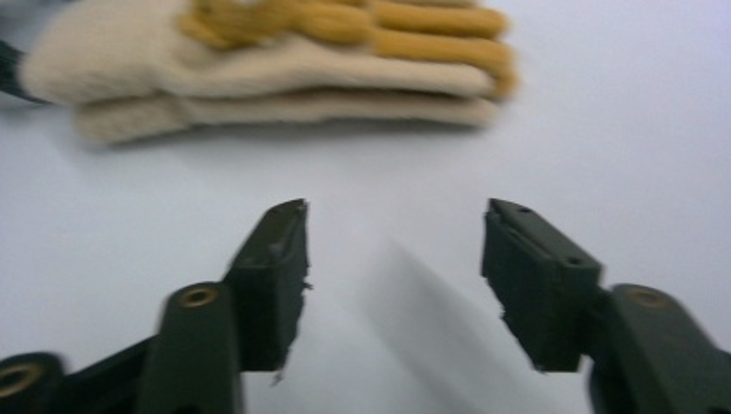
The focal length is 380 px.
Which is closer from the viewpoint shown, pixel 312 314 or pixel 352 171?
pixel 312 314

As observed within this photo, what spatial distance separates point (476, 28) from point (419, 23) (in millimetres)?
26

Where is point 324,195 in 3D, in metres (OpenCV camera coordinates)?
(-0.016, -0.004, 0.155)

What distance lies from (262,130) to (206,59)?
4.2 centimetres

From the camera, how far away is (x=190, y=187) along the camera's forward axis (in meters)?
0.161

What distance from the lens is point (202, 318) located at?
2.41 inches

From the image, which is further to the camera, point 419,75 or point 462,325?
point 419,75

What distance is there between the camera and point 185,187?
0.162m

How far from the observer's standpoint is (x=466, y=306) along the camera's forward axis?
129 millimetres

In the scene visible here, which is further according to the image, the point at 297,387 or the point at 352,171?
the point at 352,171

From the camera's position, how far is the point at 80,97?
5.77 inches

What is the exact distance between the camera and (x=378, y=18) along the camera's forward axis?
151 millimetres

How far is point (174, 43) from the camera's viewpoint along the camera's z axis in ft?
0.456

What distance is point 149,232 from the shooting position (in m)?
0.150

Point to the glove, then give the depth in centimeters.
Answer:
(285, 59), 14.0 centimeters

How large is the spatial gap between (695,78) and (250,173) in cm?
22.3

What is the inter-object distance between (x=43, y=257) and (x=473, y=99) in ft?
0.607

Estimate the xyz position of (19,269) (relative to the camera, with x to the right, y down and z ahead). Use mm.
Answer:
(-132, 24, 142)
